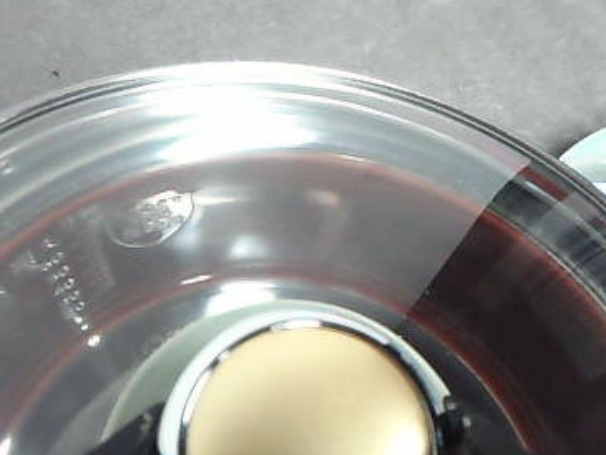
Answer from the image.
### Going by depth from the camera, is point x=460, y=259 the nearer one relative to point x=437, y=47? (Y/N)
Y

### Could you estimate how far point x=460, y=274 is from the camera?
Roughly 21.7 cm

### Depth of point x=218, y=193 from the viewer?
Roughly 21.9 cm

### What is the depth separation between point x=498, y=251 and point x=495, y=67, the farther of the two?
Roughly 19.3 cm

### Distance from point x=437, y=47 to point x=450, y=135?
Roughly 20.7 cm

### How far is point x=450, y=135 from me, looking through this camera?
Roughly 21.6 cm

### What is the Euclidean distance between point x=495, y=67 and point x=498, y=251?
Roughly 21.8 cm

